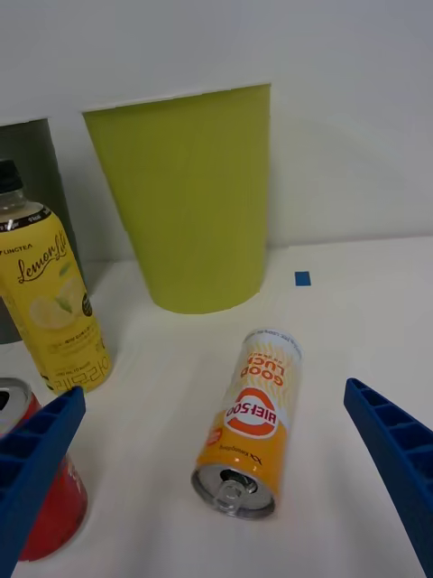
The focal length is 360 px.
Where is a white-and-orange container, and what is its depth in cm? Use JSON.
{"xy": [243, 461], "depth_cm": 19.6}
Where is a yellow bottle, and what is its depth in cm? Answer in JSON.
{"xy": [40, 277], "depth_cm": 26.8}
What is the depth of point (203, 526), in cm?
21.7
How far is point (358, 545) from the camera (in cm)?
19.8
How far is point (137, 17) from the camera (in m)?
0.420
